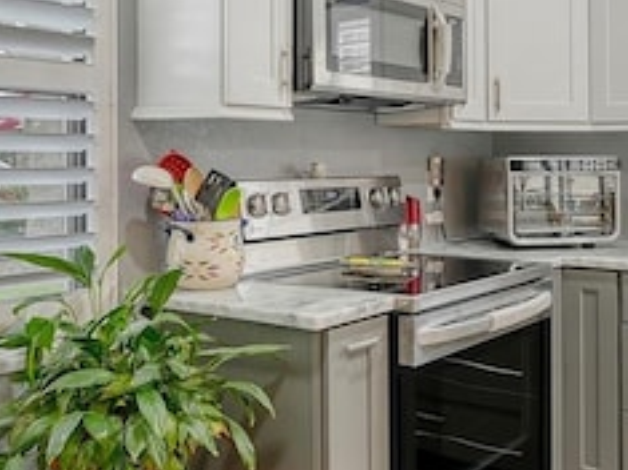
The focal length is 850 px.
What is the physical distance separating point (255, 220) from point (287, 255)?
0.18 m

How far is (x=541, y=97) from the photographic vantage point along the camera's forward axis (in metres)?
3.18

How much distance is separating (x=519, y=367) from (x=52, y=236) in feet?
4.76

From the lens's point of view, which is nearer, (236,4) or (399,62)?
(236,4)

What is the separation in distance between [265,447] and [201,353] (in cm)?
29

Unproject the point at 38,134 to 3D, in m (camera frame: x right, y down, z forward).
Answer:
(-0.65, -0.25, 2.20)

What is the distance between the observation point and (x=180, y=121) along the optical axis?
250 centimetres

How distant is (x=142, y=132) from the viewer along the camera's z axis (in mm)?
2428

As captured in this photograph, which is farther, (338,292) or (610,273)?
(610,273)

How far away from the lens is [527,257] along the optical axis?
2.91m

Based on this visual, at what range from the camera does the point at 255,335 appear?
2.18 m

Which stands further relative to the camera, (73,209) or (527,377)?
(527,377)

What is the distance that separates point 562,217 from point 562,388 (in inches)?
25.1

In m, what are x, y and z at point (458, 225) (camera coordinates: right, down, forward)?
(0.61, -0.04, 3.53)

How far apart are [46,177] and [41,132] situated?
11 cm

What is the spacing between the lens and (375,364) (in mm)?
2153

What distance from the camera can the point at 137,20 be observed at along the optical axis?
238cm

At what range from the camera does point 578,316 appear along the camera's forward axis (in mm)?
2908

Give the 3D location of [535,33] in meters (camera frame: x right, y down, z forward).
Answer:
(0.86, -0.79, 3.17)

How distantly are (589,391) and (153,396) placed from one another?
5.57 ft

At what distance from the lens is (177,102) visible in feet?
7.57
